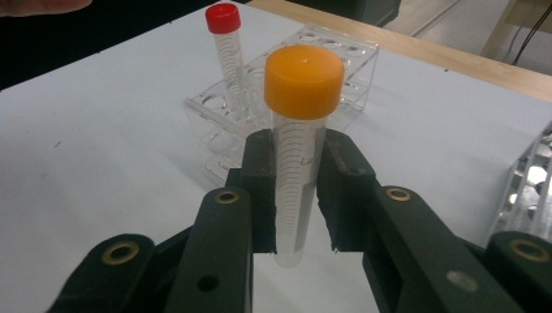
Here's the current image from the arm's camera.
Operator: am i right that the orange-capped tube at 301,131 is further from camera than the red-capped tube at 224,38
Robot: no
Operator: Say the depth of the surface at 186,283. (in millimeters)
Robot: around 49 millimeters
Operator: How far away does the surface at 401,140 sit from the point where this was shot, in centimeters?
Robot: around 27.0 centimeters
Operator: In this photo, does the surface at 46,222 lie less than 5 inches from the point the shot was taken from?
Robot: no
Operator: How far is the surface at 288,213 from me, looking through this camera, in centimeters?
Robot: around 10.2 centimeters
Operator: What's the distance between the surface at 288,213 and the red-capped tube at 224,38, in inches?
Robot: around 5.0 inches
